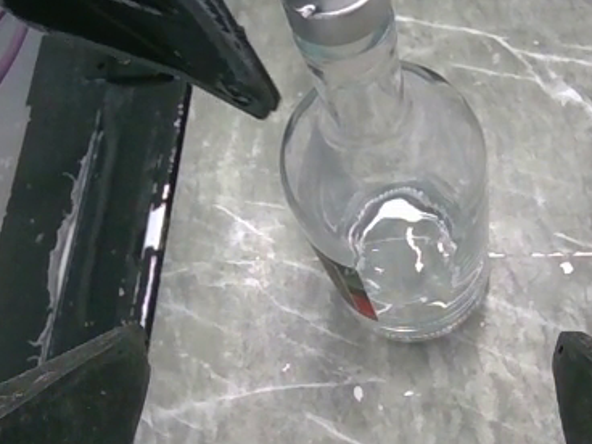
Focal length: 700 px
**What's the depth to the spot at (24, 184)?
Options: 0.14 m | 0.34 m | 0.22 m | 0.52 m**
0.52 m

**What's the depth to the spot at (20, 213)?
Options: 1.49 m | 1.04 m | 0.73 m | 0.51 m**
0.51 m

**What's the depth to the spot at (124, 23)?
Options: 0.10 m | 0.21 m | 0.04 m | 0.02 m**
0.21 m

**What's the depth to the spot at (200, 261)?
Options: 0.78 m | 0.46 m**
0.46 m

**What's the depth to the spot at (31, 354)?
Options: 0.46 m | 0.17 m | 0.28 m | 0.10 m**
0.46 m

